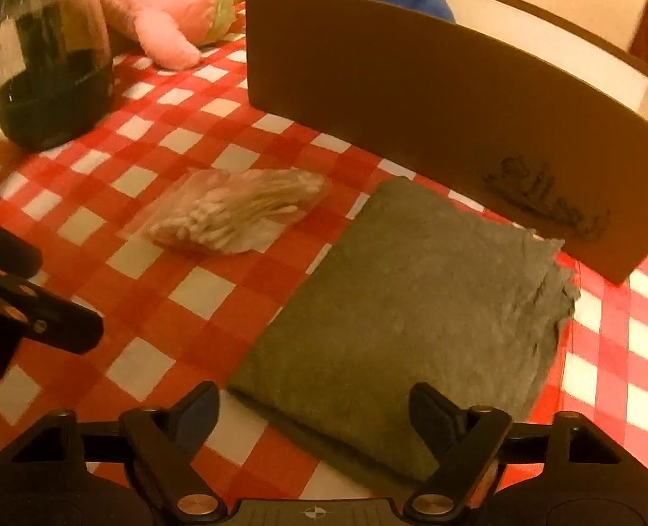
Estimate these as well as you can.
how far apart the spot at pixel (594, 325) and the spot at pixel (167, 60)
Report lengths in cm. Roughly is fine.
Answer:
~45 cm
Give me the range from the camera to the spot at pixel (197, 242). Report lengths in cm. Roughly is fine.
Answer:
~22 cm
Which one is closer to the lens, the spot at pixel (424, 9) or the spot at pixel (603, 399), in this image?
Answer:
The spot at pixel (603, 399)
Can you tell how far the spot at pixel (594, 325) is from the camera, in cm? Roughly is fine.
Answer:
~22 cm
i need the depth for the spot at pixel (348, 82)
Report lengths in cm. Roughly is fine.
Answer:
~27 cm
